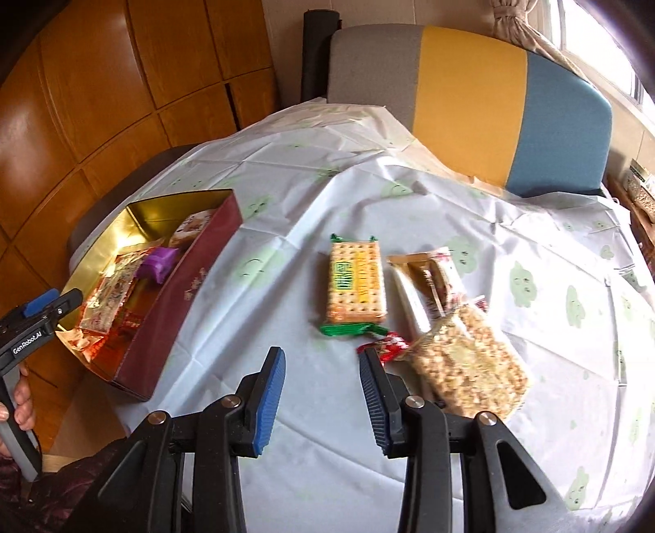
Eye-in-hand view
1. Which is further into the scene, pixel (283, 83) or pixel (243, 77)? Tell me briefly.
That would be pixel (283, 83).
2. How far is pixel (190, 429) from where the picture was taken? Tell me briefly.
I'd say 6.1 centimetres.
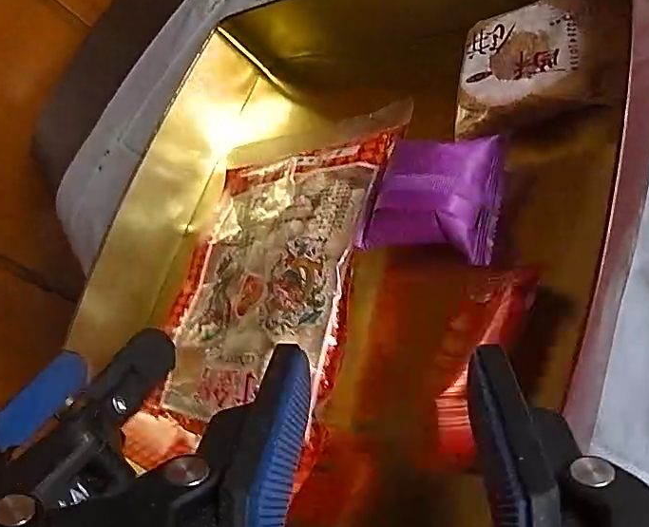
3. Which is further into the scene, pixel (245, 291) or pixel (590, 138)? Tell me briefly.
That would be pixel (245, 291).
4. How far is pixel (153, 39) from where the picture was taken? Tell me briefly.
I'd say 57.5 centimetres.
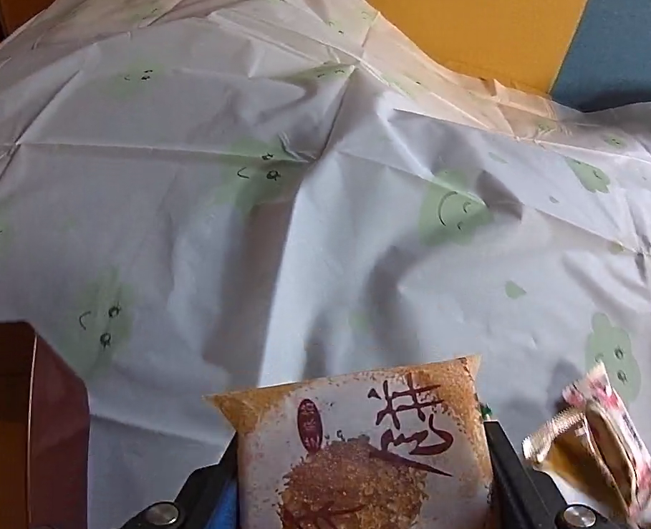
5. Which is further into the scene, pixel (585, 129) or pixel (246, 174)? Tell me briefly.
That would be pixel (585, 129).
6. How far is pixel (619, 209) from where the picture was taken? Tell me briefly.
I'd say 28.1 centimetres.
